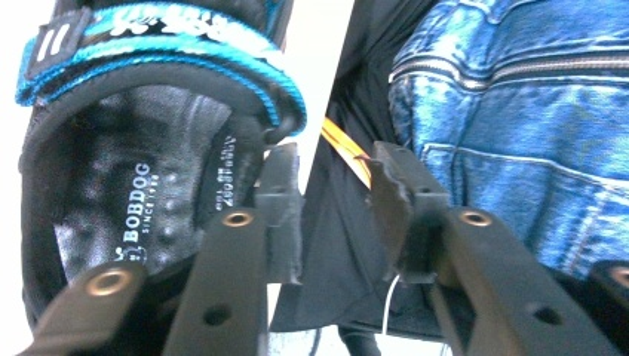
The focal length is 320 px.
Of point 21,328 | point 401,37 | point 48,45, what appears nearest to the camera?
point 48,45

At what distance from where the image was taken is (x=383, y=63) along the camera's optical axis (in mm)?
293

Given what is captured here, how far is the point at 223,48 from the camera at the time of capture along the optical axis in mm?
81

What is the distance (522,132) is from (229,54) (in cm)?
20.7

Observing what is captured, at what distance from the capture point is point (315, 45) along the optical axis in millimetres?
168

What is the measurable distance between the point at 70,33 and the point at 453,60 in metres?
0.247

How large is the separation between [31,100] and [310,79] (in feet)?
0.385

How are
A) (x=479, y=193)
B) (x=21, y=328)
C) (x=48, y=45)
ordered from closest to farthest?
1. (x=48, y=45)
2. (x=21, y=328)
3. (x=479, y=193)

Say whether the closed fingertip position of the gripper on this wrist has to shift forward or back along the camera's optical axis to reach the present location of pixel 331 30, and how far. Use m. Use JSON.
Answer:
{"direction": "forward", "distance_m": 0.062}

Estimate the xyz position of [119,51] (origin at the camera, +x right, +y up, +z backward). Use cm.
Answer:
(-4.5, 2.9, -7.4)

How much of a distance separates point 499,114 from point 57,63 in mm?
246

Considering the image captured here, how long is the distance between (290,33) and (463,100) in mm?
157

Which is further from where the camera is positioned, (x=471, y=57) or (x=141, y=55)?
(x=471, y=57)

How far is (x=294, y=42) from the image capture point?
164 mm

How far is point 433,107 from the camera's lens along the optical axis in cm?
25.8

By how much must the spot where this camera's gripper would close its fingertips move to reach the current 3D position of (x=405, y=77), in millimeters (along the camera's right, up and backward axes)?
(72, 80, -162)

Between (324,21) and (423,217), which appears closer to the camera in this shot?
(423,217)

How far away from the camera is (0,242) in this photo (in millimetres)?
129

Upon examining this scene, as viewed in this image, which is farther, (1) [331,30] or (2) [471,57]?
(2) [471,57]

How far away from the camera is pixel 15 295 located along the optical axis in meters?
0.124

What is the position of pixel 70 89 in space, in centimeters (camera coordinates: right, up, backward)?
(-5.9, 2.1, -7.7)

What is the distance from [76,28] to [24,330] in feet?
0.397

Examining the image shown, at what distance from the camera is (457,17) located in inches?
9.65

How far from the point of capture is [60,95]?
78 millimetres

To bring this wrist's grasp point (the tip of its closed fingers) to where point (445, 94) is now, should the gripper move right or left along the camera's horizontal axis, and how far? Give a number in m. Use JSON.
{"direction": "right", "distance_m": 0.099}

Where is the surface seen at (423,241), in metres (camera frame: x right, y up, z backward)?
(0.028, -0.016, -0.083)

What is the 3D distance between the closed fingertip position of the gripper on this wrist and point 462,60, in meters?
0.197
